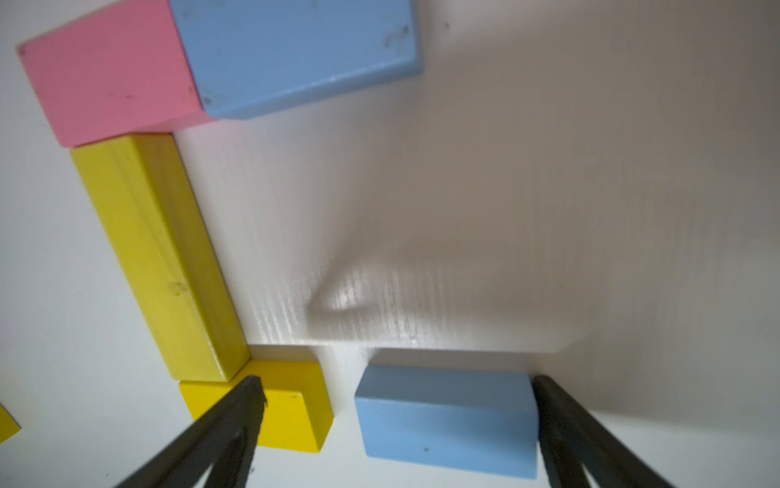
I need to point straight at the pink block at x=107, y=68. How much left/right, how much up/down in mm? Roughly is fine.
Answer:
Left 81 millimetres / up 94 millimetres
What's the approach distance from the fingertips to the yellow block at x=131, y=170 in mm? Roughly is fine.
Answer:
26 millimetres
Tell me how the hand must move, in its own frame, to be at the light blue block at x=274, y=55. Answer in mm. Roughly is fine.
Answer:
Left 29 millimetres / up 96 millimetres / forward 17 millimetres
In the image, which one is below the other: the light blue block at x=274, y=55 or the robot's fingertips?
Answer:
The robot's fingertips
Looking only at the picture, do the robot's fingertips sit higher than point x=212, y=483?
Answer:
Yes
